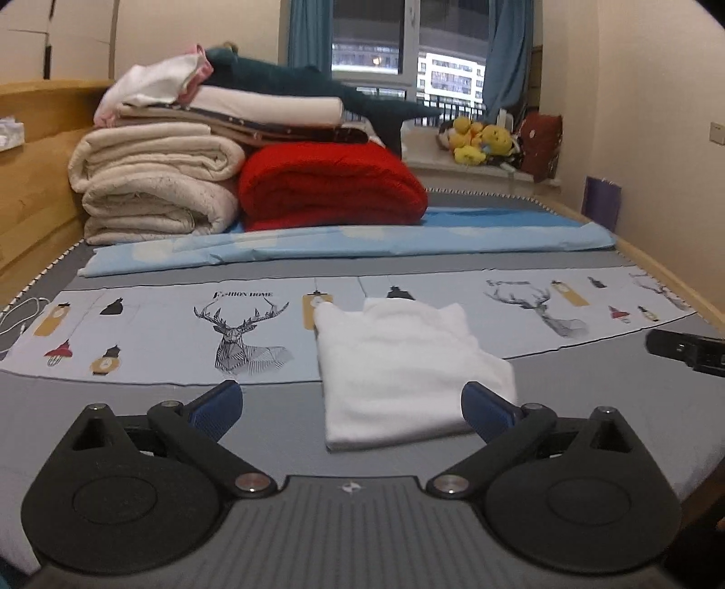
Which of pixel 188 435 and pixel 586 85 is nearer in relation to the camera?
pixel 188 435

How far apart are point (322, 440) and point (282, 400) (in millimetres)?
85

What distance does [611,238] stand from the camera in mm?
1022

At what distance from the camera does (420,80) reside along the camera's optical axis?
76.56 inches

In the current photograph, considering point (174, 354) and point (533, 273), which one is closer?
point (174, 354)

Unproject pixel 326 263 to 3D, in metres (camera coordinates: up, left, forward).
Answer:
(0.094, 0.065, 0.803)

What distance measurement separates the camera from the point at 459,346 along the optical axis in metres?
0.460

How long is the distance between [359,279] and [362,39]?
203.0 cm

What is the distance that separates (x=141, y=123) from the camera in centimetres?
77.5

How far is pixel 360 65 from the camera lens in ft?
6.182

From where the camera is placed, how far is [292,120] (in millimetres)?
902

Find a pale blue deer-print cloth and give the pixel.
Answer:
(190, 330)

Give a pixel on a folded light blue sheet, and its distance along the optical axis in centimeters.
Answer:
(363, 240), 88.8 centimeters

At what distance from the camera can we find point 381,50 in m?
1.831

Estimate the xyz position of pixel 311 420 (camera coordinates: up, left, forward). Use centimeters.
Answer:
(-14.9, 5.5, 40.9)

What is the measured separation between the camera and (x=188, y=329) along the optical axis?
21.88 inches

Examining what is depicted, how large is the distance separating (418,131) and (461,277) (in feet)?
5.609

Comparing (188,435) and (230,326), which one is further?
(230,326)

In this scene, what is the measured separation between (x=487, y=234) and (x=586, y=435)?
1.010 meters

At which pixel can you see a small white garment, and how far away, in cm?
(399,367), 42.8 cm
